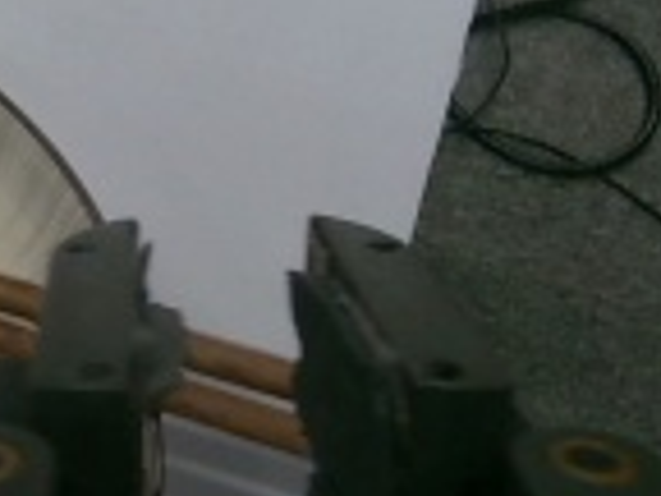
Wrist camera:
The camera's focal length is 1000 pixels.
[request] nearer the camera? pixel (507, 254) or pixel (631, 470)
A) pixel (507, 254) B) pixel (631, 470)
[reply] B)
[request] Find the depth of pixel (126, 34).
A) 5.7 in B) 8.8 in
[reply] B)
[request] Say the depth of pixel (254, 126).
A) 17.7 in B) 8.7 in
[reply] B)
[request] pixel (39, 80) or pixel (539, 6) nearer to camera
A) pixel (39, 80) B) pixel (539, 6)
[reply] A)
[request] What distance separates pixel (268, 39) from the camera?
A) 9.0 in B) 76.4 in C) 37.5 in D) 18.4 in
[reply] A)
